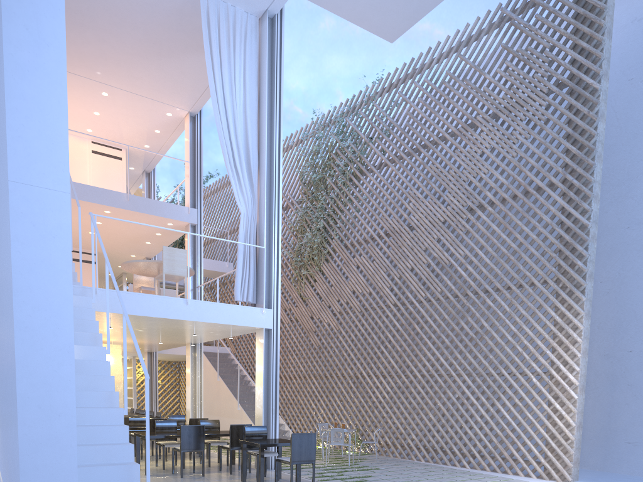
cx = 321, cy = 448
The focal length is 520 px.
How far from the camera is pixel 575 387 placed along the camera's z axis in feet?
14.0

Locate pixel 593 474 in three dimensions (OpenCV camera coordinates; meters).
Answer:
(2.52, 0.24, 4.79)

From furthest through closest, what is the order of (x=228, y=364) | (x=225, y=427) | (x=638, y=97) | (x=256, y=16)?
(x=228, y=364) > (x=225, y=427) > (x=638, y=97) > (x=256, y=16)

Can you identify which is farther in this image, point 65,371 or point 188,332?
point 188,332

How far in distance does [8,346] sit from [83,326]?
3.94ft

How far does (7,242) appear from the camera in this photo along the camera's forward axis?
193 centimetres

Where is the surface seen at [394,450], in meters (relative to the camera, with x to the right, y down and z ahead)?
(0.81, 0.02, 5.72)

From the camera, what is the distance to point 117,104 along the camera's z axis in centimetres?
557

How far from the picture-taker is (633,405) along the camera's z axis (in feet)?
15.7

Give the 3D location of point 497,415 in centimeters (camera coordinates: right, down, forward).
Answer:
(161, -30, 473)

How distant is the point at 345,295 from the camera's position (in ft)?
20.4

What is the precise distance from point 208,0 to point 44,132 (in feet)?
10.6

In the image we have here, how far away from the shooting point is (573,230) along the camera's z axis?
4.13m

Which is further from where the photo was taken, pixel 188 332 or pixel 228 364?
pixel 228 364

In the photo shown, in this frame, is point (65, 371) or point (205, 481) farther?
point (205, 481)

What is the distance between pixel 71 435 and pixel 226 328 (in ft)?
9.00

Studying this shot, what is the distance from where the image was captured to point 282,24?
4221 millimetres

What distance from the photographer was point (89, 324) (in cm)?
335

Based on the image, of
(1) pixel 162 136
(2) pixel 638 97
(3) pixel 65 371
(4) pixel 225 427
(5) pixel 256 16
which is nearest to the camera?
(3) pixel 65 371

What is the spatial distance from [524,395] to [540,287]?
911 millimetres

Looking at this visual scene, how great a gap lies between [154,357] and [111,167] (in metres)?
2.45

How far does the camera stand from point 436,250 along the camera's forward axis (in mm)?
5149

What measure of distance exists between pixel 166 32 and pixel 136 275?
6.68 ft
